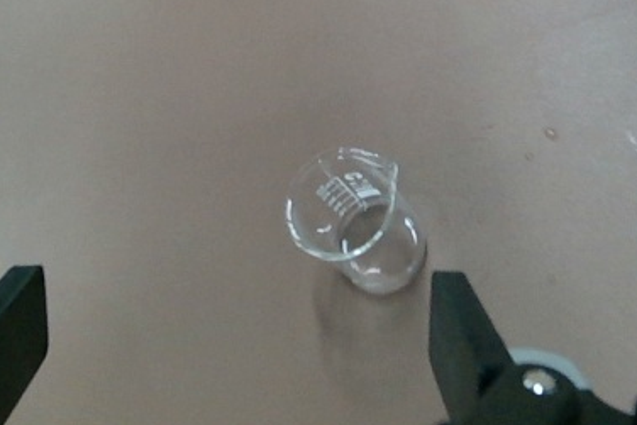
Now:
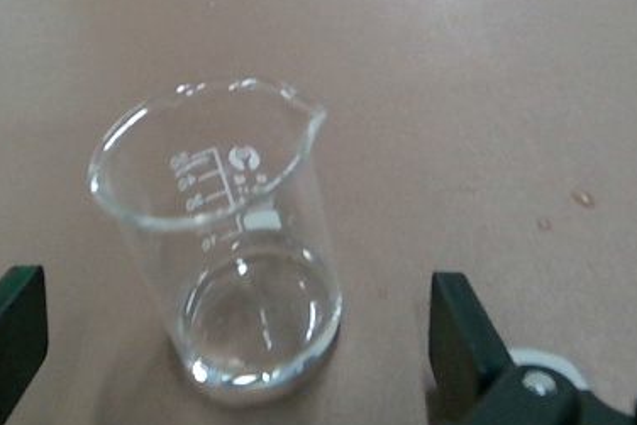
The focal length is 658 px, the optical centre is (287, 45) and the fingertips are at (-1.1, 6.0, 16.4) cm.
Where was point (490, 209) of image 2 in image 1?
[496, 151]
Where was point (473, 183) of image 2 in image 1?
[485, 132]
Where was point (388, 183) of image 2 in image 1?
[435, 142]
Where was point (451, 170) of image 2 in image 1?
[470, 124]
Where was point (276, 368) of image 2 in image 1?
[400, 271]
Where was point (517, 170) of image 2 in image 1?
[509, 115]
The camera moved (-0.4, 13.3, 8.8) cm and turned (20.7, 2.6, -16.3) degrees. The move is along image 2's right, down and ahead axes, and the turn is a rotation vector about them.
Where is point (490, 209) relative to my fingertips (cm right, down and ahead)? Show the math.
Same point in image 1: (496, 151)
Lens distortion: small
Without the rotation = (496, 151) rotated by (-20.7, -2.6, 16.3) degrees = (413, 478)
Shift in y = 478 - 209 = 269 px
Pixels from centre = 478 - 45 = 433 px
Depth = (focal length * move down - pixels from centre * move ahead) / shift = (658 * 13.3 - 433 * 8.8) / 269 = (8751.4 - 3810.4) / 269 = 4941 / 269 = 18.4 cm
Right of the camera = (x - centre x) * depth / focal length = (490 - 287) * 18.4 / 658 = 5.7 cm
Down from the camera = (y - centre y) * depth / focal length = (209 - 45) * 18.4 / 658 = 4.6 cm
Offset = (right, down, depth) - fingertips = (5.7, 4.6, 18.4) - (-1.1, 6.0, 16.4) = (6.8, -1.4, 2.0) cm
Between the fingers? no
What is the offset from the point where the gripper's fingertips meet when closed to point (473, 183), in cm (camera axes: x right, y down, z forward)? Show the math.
Same point in image 1: (485, 132)
Lens distortion: small
Without the rotation = (485, 132) rotated by (-20.7, -2.6, 16.3) degrees = (405, 450)
Shift in y = 450 - 183 = 267 px
Pixels from centre = 450 - 45 = 405 px
Depth = (focal length * move down - pixels from centre * move ahead) / shift = (658 * 13.3 - 405 * 8.8) / 267 = (8751.4 - 3564) / 267 = 5187.4 / 267 = 19.4 cm
Right of the camera = (x - centre x) * depth / focal length = (473 - 287) * 19.4 / 658 = 5.5 cm
Down from the camera = (y - centre y) * depth / focal length = (183 - 45) * 19.4 / 658 = 4.1 cm
Offset = (right, down, depth) - fingertips = (5.5, 4.1, 19.4) - (-1.1, 6.0, 16.4) = (6.6, -1.9, 3.0) cm
Between the fingers? no
